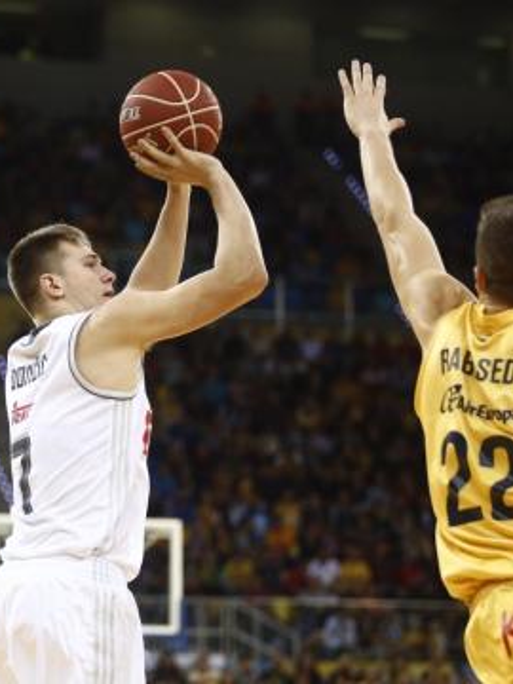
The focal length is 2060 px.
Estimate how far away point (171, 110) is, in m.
6.805
